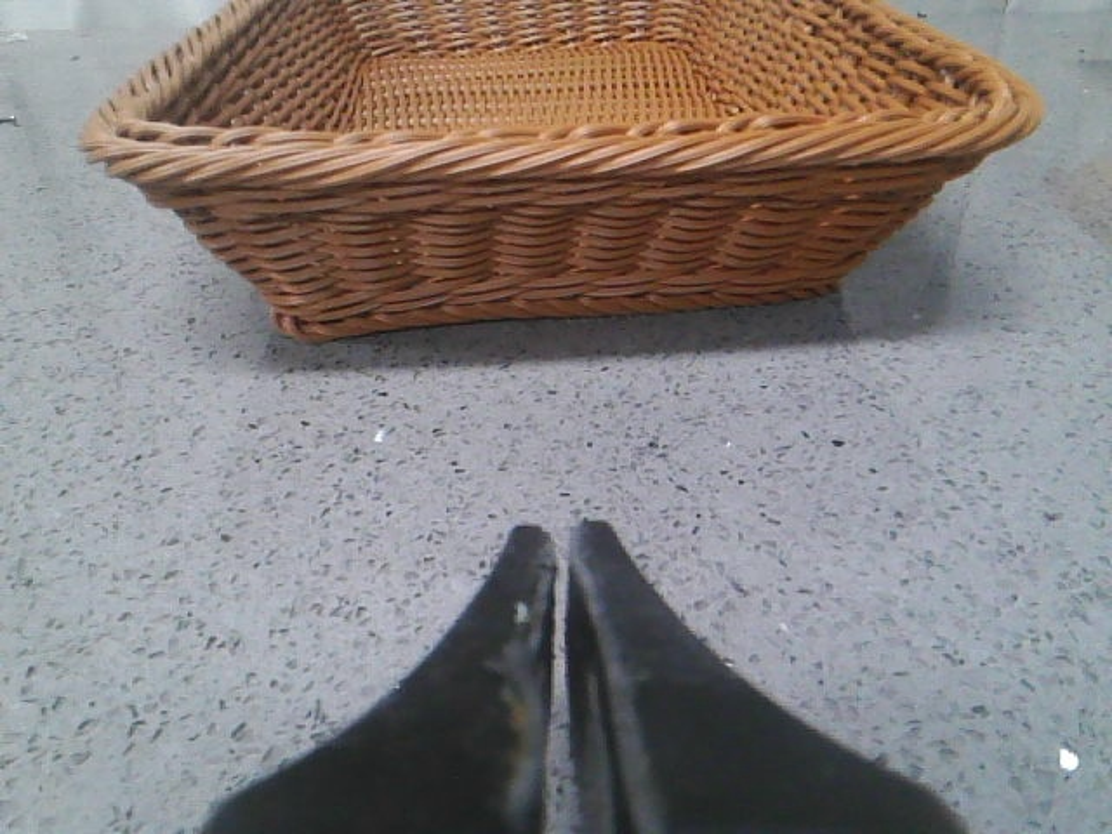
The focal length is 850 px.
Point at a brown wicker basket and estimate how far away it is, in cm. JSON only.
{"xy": [556, 209], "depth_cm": 21.2}
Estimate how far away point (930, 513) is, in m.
0.190
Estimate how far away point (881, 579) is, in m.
0.175
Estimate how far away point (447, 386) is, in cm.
23.2
